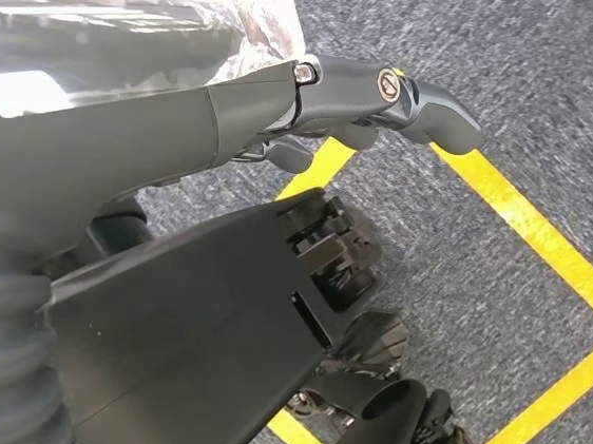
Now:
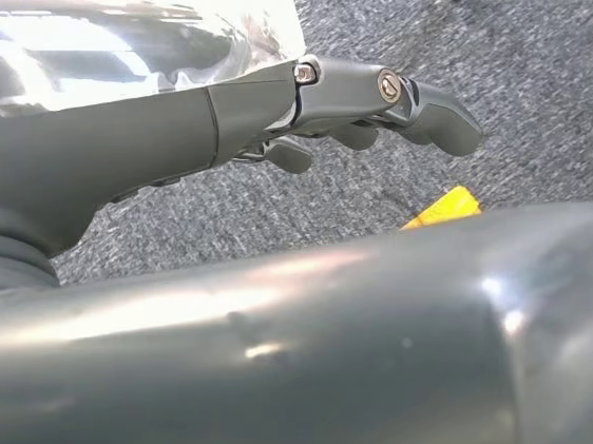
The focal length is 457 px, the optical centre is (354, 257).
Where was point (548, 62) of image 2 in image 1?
out of view
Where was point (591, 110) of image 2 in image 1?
out of view
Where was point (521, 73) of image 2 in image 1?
out of view
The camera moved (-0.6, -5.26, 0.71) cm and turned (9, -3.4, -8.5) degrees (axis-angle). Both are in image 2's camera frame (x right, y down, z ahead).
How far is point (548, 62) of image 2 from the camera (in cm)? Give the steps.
Same point in image 1: out of view, so can't triangulate
Estimated depth ≈ 67.2 cm
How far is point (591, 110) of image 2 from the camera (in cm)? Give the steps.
Same point in image 1: out of view, so can't triangulate
Estimated depth ≈ 65.8 cm
